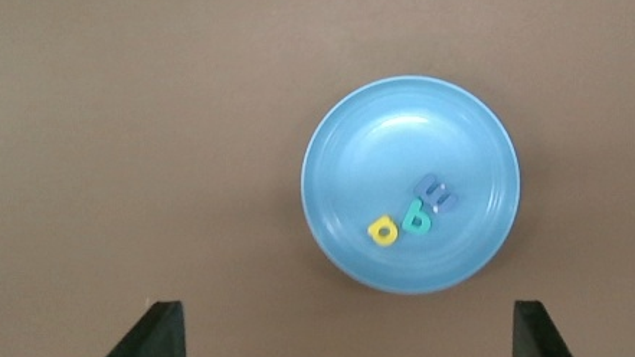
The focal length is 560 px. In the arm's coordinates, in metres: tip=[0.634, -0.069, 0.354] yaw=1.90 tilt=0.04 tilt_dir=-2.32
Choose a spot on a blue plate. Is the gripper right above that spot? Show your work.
Blue plate: at (399, 131)
Spot straight below the gripper: (382, 147)
Offset right in the picture ≈ 0.017 m
Offset up in the picture ≈ 0.014 m
Picture right, in the arm's axes = (cos(yaw), sin(yaw)) = (cos(1.90), sin(1.90)) = (-0.323, 0.946)
Picture up, in the arm's axes = (-sin(yaw), cos(yaw)) = (-0.946, -0.323)
Move = offset right × picture right + offset up × picture up = 0.017 × (-0.323, 0.946) + 0.014 × (-0.946, -0.323) = (-0.019, 0.012) m
Target = tip + move = (0.634, -0.069) + (-0.019, 0.012) = (0.615, -0.057) m
Length of the move = √((-0.019)² + 0.012²) = 0.022 m
Lined up (within 0.02 m)? 0.022 ≥ 0.02, so no
